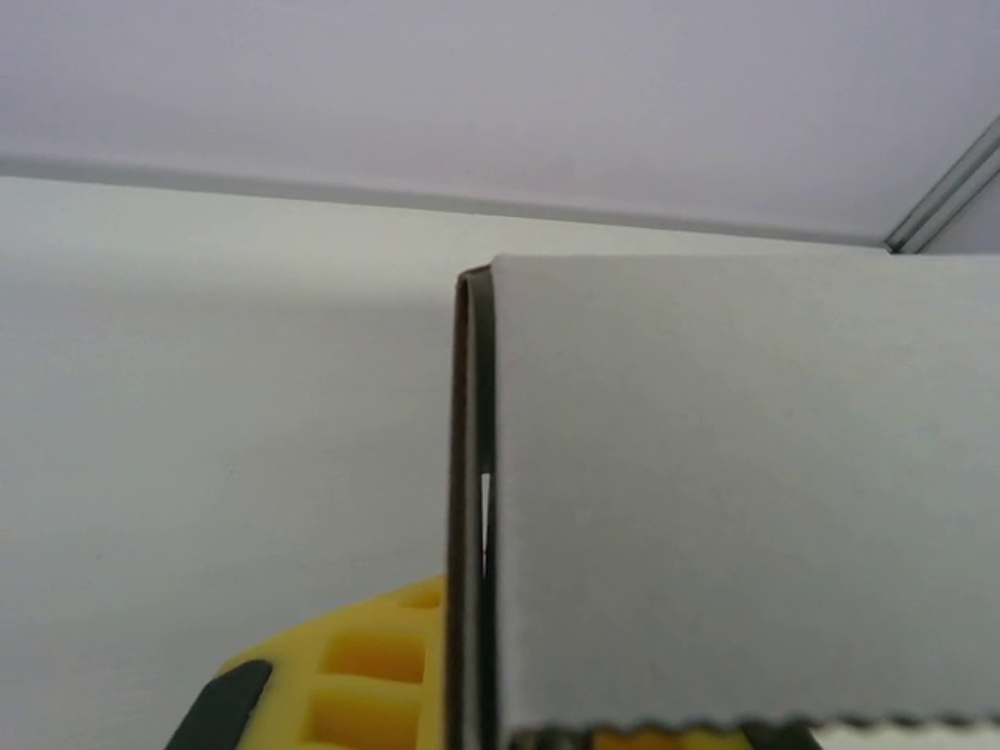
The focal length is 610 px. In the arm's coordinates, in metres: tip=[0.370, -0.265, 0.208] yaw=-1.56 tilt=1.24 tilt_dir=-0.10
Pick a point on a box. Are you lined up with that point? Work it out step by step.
Box: pixel (735, 461)
Going straight down, the gripper lands at: (508, 602)
Gap right in the image ~ 0.012 m
Gap up in the image ~ 0.000 m
Image right, in the arm's axes = (cos(yaw), sin(yaw)) = (cos(-1.56), sin(-1.56)) = (0.011, -1.000)
Image up, in the arm's axes = (-sin(yaw), cos(yaw)) = (1.000, 0.011)
Move = gap right * image right + gap up * image up = 0.012 * (0.011, -1.000) + 0.000 * (1.000, 0.011) = (0.000, -0.012) m
Target = tip + move = (0.370, -0.265) + (0.000, -0.012) = (0.370, -0.277) m
Distance to move = sqrt(0.000**2 + (-0.012)**2) = 0.012 m
Lined up (within 0.02 m)? 0.012 < 0.02, so yes
